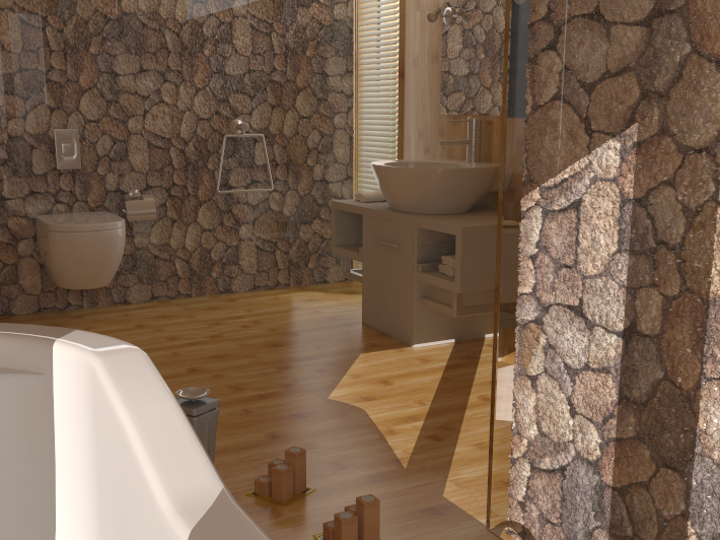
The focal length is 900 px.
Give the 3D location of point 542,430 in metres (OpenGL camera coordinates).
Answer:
(0.41, -0.36, -2.03)

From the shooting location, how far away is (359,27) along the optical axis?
517cm

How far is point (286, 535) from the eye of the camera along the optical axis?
221cm

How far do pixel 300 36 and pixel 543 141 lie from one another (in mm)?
3297

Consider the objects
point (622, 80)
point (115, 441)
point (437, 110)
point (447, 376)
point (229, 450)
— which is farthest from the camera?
point (437, 110)

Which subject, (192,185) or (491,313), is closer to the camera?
(491,313)

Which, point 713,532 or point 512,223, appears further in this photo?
point 512,223

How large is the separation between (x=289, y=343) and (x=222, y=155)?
1282 millimetres

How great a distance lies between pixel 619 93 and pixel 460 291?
6.25ft

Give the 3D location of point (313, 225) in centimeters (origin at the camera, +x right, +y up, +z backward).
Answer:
(-27, 25, -523)

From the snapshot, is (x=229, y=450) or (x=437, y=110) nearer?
(x=229, y=450)

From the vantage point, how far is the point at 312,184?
17.0 ft

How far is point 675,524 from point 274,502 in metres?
1.07

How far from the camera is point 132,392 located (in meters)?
1.22

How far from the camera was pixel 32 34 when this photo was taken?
434 centimetres

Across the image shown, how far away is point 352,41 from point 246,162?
0.93 metres

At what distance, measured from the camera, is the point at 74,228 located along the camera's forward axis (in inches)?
161

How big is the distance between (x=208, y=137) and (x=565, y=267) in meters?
3.25

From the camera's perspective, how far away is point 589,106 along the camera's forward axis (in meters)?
1.83

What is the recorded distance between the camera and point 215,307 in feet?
15.5

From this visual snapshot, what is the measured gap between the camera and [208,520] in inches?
38.9

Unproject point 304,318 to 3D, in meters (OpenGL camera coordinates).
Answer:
(-0.28, -0.24, -4.49)

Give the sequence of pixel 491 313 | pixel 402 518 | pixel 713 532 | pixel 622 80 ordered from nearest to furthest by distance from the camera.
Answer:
pixel 713 532 → pixel 622 80 → pixel 402 518 → pixel 491 313
